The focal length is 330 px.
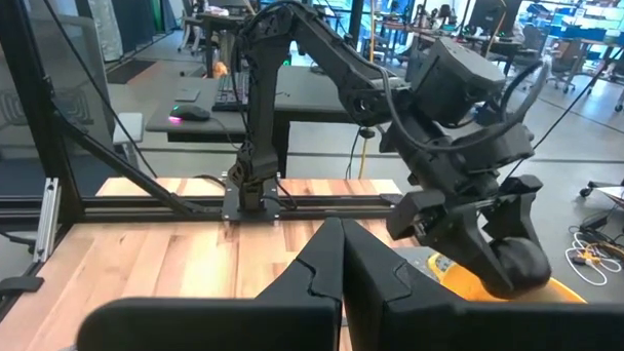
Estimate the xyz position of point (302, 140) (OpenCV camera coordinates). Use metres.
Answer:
(-0.098, -0.357, 3.364)

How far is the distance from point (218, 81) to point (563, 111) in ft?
17.822

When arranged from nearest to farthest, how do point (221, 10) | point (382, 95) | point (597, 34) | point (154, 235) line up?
point (382, 95), point (154, 235), point (221, 10), point (597, 34)

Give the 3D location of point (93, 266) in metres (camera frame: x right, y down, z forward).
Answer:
(-0.391, 0.163, 0.594)

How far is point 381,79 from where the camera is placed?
1.287ft

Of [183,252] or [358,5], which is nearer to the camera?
[183,252]

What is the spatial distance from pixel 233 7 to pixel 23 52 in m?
3.532

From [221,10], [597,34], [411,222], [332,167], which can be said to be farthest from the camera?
[597,34]

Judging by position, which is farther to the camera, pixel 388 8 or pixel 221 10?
pixel 388 8

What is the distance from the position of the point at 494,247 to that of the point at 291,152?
9.236 feet

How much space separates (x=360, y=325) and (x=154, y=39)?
697.9cm

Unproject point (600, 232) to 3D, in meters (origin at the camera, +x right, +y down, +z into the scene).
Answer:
(2.000, 0.394, 2.273)

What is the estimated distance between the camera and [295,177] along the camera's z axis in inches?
106.93

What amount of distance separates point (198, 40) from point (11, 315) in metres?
5.202

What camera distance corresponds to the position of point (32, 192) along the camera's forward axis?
3.992ft

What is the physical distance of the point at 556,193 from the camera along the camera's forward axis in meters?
2.828

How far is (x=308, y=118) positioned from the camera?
3.460 ft

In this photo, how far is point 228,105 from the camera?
1158 millimetres

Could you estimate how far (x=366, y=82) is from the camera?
389 mm

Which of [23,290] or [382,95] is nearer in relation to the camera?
[382,95]

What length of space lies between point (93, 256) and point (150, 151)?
248.2cm

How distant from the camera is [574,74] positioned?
17.280ft

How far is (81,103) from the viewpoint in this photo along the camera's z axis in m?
1.427
